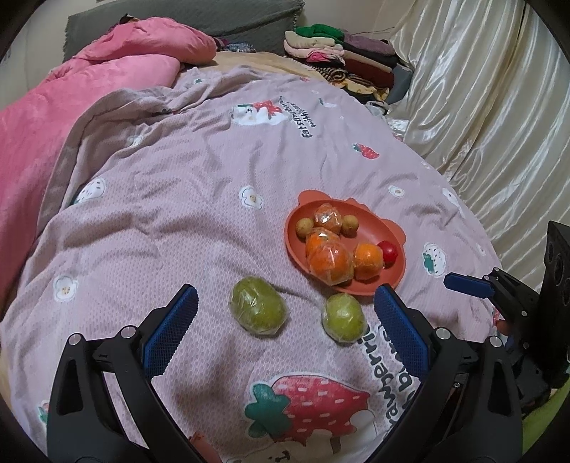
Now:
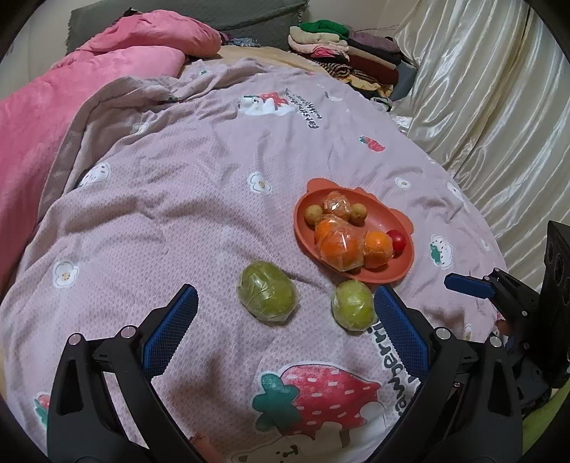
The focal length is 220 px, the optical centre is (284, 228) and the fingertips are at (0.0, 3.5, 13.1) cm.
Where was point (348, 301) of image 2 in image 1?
[337, 314]
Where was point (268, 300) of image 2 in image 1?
[258, 315]
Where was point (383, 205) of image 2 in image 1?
[375, 216]
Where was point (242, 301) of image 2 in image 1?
[234, 315]
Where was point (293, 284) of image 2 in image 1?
[282, 299]
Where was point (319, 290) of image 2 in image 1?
[309, 303]
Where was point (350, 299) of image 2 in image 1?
[339, 312]
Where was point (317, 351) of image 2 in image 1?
[307, 362]
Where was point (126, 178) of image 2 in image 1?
[121, 194]
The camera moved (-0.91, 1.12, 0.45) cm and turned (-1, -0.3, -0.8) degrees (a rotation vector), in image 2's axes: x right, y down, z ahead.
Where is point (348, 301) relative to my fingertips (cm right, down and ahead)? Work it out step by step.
Match in image 1: (337, 314)
Lens distortion: too large to triangulate
Depth by eye: about 18.7 cm
Right of the camera: about 5.8 cm
Down from the camera: about 6.7 cm
From the fingertips = (right, down, depth) - fingertips = (5.8, 6.7, 18.7) - (0.0, 3.5, 13.1) = (5.8, 3.2, 5.6) cm
Between the fingers? no
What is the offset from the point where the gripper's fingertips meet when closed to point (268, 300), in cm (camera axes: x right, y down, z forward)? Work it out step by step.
Match in image 1: (258, 315)
Lens distortion: too large to triangulate
Depth by eye: about 16.4 cm
Right of the camera: about -1.3 cm
Down from the camera: about 5.6 cm
From the fingertips = (right, down, depth) - fingertips = (-1.3, 5.6, 16.4) - (0.0, 3.5, 13.1) = (-1.3, 2.1, 3.3) cm
Between the fingers? no
